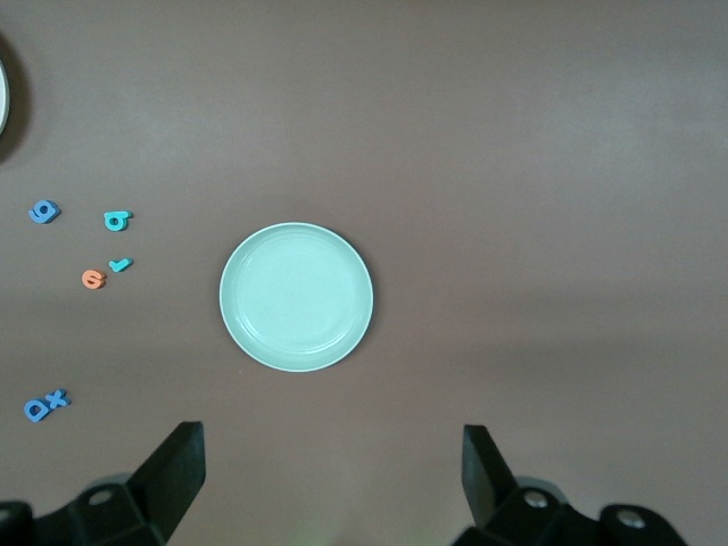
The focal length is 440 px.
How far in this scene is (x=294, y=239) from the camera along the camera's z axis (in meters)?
0.57

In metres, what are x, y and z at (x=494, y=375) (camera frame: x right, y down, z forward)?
(0.178, 0.141, 0.614)

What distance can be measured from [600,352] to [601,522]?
0.58 m

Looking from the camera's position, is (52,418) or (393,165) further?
(52,418)

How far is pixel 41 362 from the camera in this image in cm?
61.5

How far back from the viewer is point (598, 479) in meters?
0.64

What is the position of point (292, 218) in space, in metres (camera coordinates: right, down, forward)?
(-0.097, -0.073, 0.576)

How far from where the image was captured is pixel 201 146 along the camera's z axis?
1.835ft

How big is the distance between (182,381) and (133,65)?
42.0 cm

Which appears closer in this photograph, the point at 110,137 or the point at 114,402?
the point at 110,137

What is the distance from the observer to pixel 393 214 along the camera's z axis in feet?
1.89

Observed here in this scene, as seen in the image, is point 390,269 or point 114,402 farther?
point 114,402

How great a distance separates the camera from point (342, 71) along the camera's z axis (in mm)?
542

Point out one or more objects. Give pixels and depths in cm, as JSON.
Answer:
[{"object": "green plate", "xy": [296, 296], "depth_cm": 59.0}]

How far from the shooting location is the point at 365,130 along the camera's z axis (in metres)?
0.56

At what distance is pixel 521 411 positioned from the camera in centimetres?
62.4

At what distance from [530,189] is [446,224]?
0.384 ft

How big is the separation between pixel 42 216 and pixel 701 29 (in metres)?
0.86
